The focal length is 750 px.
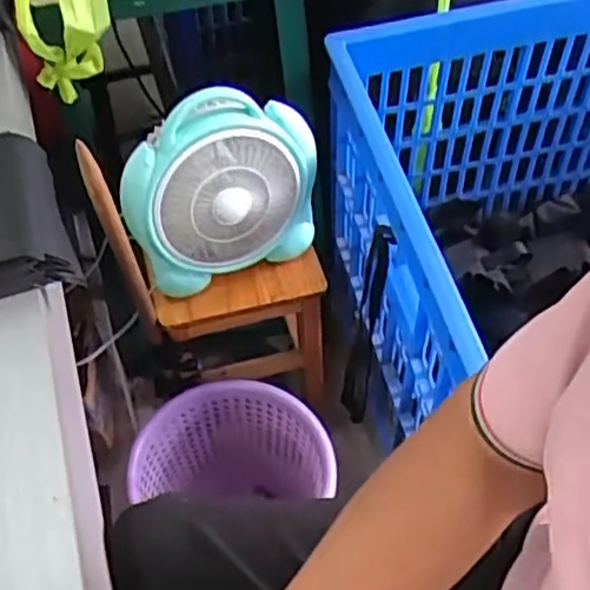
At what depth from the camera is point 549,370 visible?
360 millimetres

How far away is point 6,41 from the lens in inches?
32.46

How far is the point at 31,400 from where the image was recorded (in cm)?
53.2

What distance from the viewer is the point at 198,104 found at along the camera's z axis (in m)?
0.84

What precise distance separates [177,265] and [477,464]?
576 mm

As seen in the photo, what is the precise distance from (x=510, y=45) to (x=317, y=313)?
450mm

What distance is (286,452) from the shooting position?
111.5 centimetres

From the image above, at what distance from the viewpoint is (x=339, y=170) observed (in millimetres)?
1134

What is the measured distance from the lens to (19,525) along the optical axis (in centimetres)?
47.2

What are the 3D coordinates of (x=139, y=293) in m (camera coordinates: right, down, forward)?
(-0.192, 0.000, 0.902)

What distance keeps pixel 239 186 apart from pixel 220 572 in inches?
18.57

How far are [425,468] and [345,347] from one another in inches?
37.83

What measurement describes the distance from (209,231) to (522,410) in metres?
0.58

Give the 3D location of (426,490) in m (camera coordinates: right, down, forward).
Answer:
(0.069, 0.105, 0.401)

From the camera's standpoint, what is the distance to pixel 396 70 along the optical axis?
1.04 metres

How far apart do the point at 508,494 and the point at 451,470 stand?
4.1cm

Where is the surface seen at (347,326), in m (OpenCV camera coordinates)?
(0.091, 0.061, 1.359)

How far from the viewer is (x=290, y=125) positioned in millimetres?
878
